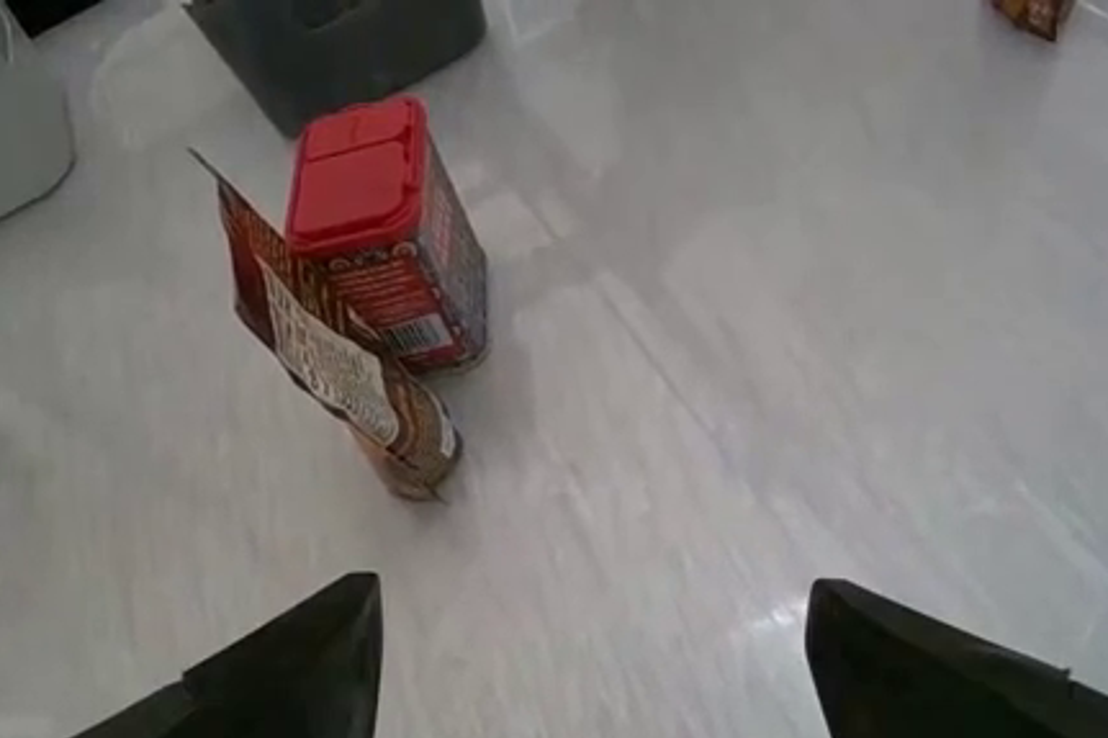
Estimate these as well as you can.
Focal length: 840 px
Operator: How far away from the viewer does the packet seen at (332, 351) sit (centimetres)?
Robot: 25.8 centimetres
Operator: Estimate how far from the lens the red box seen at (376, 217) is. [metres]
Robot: 0.264 metres
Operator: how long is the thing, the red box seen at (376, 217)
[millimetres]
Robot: 97 millimetres
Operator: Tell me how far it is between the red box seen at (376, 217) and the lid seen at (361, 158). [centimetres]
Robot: 3.0 centimetres
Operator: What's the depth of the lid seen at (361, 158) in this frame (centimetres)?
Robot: 27.9 centimetres
